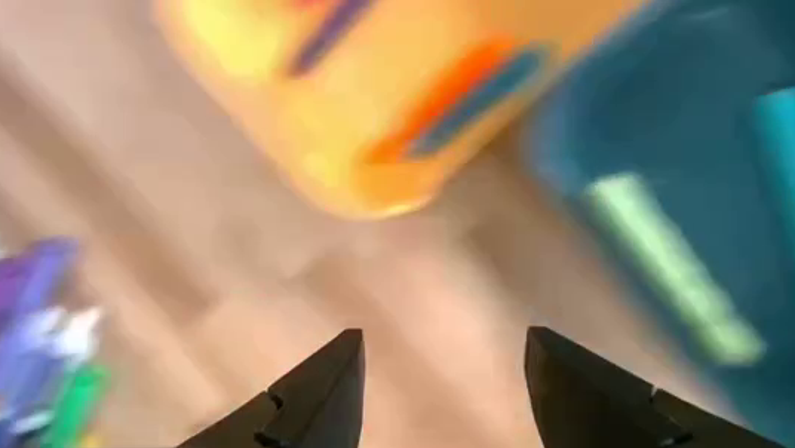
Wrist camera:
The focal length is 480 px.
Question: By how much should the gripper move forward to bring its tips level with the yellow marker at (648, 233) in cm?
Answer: about 14.2 cm

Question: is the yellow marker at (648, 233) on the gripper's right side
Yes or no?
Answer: yes

